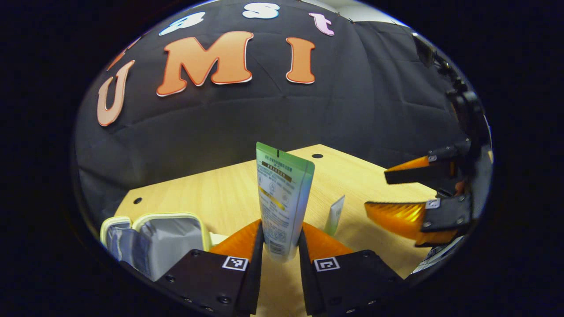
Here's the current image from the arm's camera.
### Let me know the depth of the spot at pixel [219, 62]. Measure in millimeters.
about 372 mm

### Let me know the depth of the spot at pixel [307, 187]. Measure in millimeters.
about 81 mm

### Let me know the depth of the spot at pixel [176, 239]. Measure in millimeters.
about 222 mm

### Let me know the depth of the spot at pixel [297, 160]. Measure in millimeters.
about 75 mm

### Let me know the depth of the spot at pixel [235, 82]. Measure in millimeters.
about 454 mm

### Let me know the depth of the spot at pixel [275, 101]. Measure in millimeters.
about 582 mm

